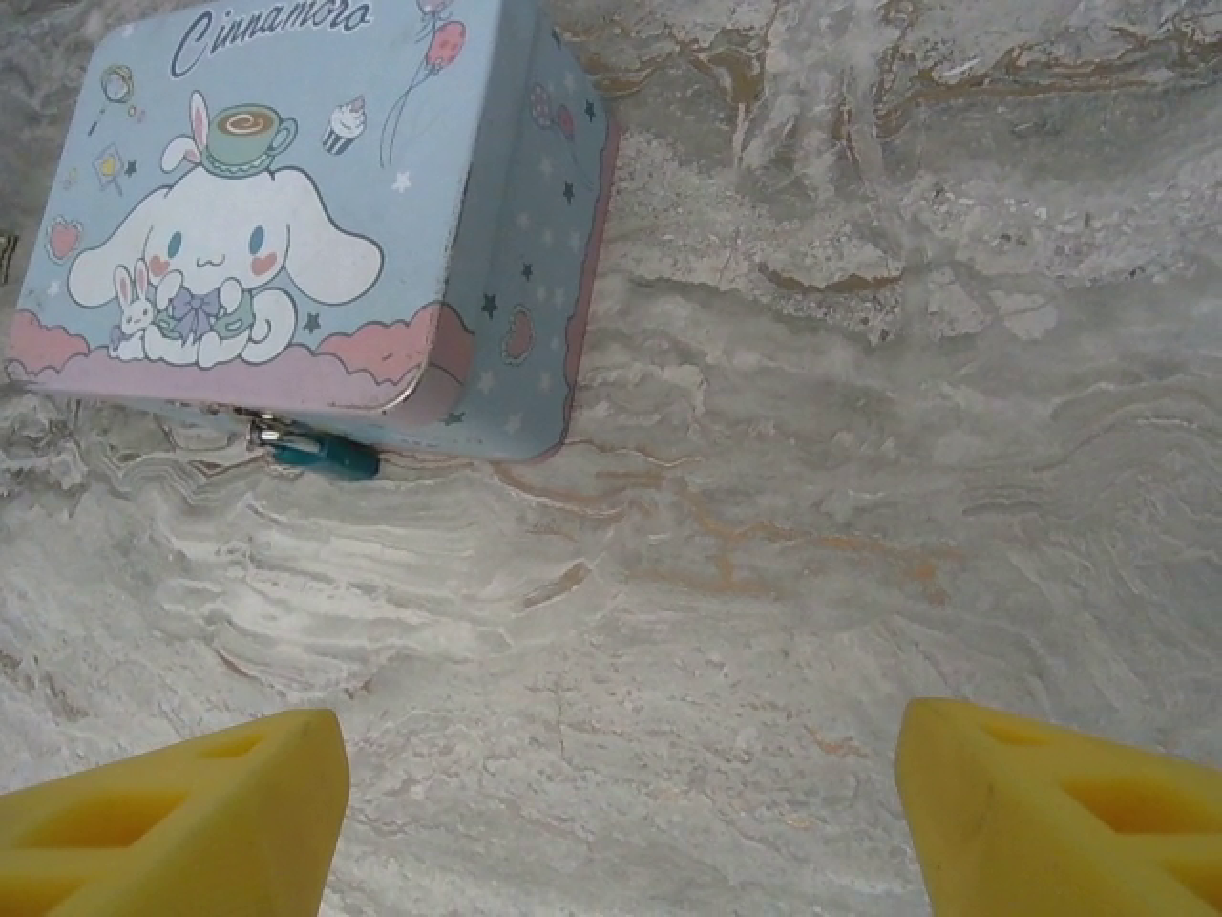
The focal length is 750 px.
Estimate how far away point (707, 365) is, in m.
0.222
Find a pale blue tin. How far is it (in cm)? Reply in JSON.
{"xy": [289, 213], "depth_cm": 19.9}
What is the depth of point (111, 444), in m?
0.331
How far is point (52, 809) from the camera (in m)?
0.068
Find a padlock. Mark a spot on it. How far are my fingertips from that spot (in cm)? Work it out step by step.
Where the fingertips would meet: pixel (622, 741), depth ≈ 9.4 cm
Padlock: pixel (327, 453), depth ≈ 24.4 cm
Forward = object depth − fingertip depth = 24.4 − 9.4 = 15.0 cm
Right of the fingertips ≈ -9.5 cm
Down from the fingertips ≈ -3.7 cm
Straight-line distance = √(forward² + right² + down²) = √(15.0² + (-9.5)² + (-3.7)²) = 18.1 cm
